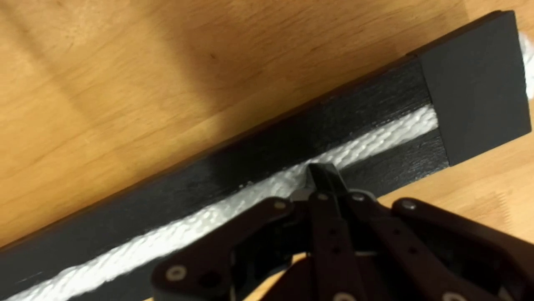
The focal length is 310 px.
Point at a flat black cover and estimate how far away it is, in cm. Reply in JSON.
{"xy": [475, 92], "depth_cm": 15.4}
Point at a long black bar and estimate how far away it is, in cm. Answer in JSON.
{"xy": [267, 155], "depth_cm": 16.1}
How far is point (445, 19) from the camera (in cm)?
19.5
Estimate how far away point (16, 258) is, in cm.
17.4
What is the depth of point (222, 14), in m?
0.19
